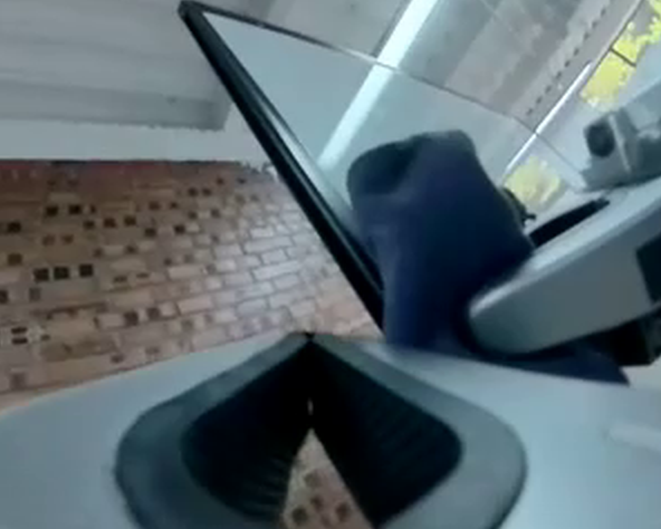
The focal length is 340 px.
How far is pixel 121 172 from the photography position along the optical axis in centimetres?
111.6

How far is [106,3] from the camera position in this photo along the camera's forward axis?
895mm

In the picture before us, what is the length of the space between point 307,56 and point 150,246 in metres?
0.94

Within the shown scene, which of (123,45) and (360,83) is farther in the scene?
(123,45)

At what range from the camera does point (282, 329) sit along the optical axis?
115.9 cm

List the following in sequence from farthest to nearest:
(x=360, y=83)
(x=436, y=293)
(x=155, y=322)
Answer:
1. (x=155, y=322)
2. (x=360, y=83)
3. (x=436, y=293)

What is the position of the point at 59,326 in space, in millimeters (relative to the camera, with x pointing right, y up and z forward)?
(-703, -207, 758)

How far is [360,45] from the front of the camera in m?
1.77

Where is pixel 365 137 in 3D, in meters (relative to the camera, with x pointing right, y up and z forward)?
(0.028, 0.095, 0.242)

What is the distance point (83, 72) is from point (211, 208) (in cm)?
87.5

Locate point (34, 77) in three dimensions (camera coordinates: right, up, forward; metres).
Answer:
(-1.275, 0.729, 0.969)

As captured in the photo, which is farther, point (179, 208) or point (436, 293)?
point (179, 208)

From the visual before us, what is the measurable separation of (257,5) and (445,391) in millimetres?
1650

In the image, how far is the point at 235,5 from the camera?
120.2 centimetres

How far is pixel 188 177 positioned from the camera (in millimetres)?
1298

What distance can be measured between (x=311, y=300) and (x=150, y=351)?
0.60 meters

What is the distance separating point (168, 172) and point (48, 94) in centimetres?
71.4

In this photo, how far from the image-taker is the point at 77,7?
84.3 cm

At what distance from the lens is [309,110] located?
8.88 inches

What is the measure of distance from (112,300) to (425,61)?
256.0cm

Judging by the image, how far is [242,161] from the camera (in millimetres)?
1540

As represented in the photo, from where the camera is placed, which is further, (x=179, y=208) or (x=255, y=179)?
(x=255, y=179)

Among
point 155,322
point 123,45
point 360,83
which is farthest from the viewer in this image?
point 123,45
